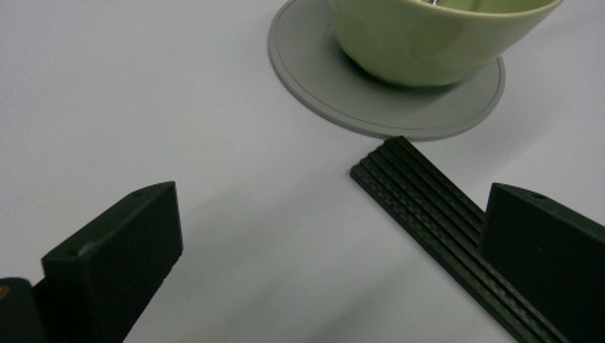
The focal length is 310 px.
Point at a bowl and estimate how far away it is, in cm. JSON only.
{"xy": [434, 39], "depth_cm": 13.6}
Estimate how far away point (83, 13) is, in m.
0.212
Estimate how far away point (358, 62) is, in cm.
17.6
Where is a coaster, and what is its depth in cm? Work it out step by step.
Position in the image: (321, 79)
Endpoints: (267, 43), (489, 114)
Size in pixels = sqrt((489 - 267)^2 + (114 - 43)^2) = 233 px
True size ≈ 14.3 cm
Distance from the camera = focal length * true size / size in pixels = 310 * 14.3 / 233 = 19.0 cm
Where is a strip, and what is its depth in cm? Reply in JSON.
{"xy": [428, 207], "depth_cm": 14.7}
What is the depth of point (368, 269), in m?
0.135
